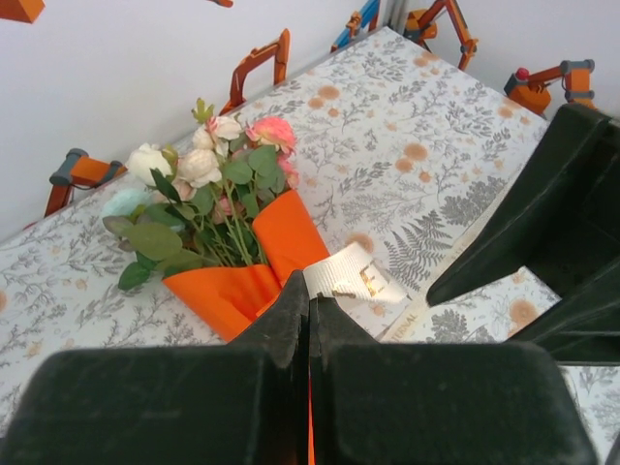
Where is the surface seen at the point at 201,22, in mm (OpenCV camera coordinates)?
(-152, -307, 548)

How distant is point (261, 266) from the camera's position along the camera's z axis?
0.45 meters

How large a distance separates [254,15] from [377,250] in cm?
42.3

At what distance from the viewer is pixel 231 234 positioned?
483 millimetres

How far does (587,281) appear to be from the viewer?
0.16 metres

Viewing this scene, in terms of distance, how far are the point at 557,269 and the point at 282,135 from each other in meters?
0.38

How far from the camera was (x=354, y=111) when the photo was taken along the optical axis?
0.69m

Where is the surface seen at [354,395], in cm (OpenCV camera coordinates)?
(0.4, 1.5, 3.4)

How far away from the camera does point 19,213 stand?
53.3 centimetres

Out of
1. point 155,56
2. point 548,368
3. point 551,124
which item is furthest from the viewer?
point 155,56

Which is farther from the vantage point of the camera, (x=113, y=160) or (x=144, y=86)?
(x=113, y=160)

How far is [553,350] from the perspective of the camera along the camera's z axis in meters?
0.18

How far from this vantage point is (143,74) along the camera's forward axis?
53.4cm

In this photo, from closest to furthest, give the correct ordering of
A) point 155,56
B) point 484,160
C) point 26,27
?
point 26,27, point 155,56, point 484,160

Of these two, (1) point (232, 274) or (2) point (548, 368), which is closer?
(2) point (548, 368)

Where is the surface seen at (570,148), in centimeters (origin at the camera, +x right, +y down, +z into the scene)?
(12.6, -4.0, 18.0)

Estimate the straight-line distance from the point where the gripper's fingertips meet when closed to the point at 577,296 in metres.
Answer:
0.12

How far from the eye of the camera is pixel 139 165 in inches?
18.04

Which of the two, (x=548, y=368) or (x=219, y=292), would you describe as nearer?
(x=548, y=368)

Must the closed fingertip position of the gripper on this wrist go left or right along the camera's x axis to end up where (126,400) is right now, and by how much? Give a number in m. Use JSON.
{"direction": "left", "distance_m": 0.016}

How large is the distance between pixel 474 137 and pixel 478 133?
0.01 meters

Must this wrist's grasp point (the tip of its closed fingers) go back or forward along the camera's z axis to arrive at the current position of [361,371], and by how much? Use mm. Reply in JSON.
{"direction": "back", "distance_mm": 116}

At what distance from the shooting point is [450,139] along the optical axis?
0.67 meters

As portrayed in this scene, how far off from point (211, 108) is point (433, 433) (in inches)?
21.68

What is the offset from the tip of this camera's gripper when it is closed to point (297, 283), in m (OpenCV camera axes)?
(-0.004, -0.002, -0.020)

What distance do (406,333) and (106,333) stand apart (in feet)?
1.22

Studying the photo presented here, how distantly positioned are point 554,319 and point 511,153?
58.4 cm
